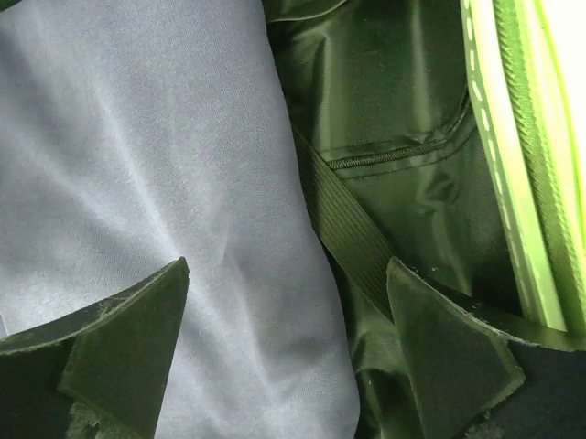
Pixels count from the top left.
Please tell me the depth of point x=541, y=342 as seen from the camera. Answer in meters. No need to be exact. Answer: 0.07 m
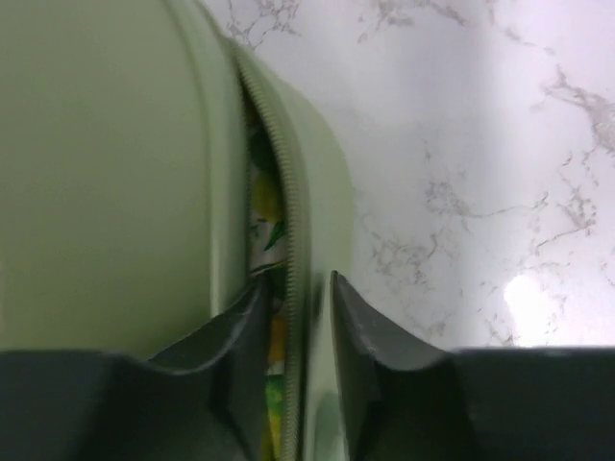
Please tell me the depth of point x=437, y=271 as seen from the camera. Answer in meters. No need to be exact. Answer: 0.22 m
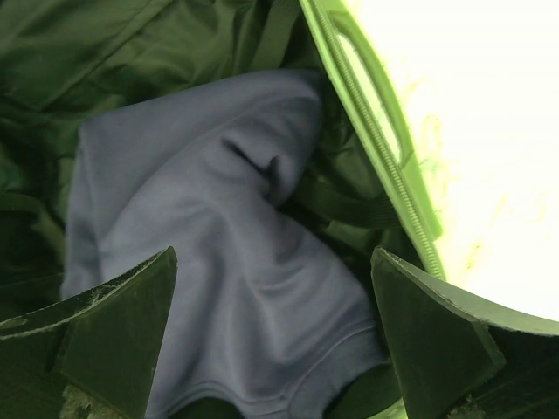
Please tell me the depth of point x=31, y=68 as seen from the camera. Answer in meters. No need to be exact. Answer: 0.34 m
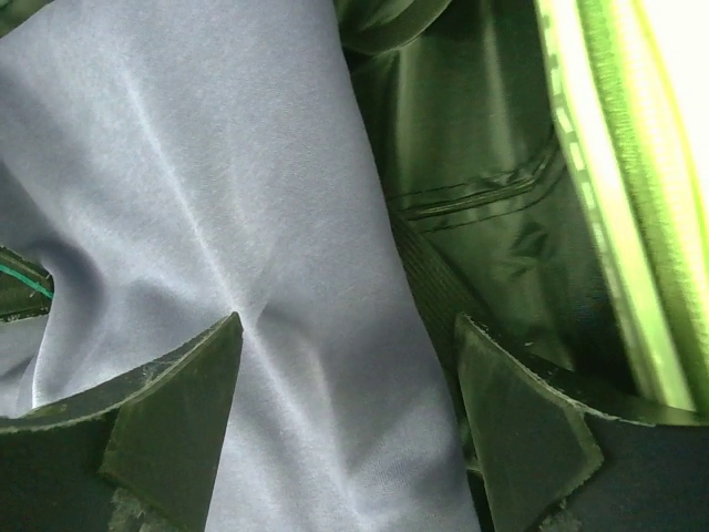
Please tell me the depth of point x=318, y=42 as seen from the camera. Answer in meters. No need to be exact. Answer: 0.14 m
